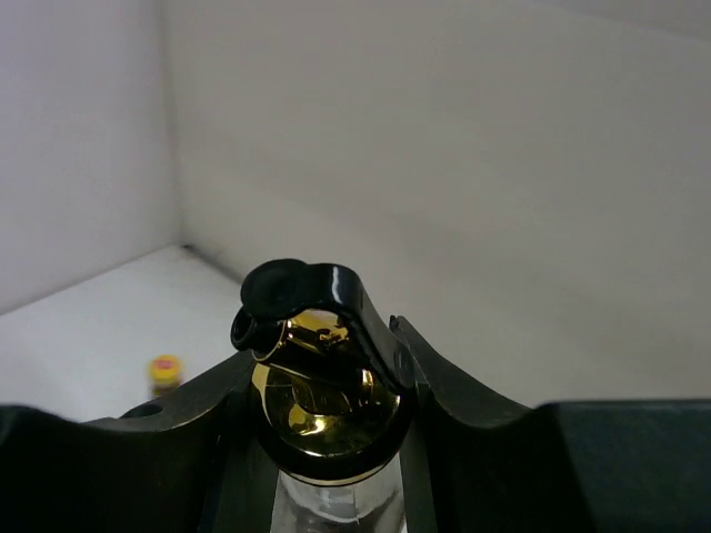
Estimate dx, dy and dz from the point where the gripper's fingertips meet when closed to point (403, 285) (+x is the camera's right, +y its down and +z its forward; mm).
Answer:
(75, 5, 518)

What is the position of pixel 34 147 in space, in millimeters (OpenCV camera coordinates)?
(-488, -185, 656)

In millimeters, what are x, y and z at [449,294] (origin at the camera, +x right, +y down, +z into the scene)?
(131, 36, 627)

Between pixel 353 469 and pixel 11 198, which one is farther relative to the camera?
pixel 11 198

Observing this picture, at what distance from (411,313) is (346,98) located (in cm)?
32.8

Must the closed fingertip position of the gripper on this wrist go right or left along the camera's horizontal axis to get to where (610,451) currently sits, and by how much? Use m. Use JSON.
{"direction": "right", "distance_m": 0.024}

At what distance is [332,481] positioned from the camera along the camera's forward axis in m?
0.097

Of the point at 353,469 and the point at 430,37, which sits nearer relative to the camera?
the point at 353,469

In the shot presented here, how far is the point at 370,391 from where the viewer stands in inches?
3.93

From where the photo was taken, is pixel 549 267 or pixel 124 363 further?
pixel 124 363

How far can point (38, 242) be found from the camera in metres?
0.721

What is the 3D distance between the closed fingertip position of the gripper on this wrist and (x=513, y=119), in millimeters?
423

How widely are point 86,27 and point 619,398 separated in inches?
35.44

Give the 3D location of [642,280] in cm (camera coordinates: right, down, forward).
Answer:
(31.3, 1.2, 47.7)

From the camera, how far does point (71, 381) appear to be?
0.629 meters

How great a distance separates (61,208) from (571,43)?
0.777 metres

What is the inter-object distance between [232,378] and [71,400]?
0.652m

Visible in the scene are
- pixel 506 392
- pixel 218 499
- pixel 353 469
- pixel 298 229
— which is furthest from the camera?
pixel 298 229

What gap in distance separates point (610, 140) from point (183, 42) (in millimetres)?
663

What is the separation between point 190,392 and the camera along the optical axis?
0.085 m

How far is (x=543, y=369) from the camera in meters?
0.589

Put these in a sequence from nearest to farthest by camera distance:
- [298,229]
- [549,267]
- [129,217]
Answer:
[549,267]
[298,229]
[129,217]

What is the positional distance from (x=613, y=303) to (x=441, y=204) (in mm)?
235

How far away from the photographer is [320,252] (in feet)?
2.426

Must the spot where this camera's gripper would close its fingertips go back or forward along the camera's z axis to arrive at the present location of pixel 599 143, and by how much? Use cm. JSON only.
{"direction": "forward", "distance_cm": 29.9}

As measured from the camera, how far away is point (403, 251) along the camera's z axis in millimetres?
641

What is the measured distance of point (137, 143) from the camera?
0.785m
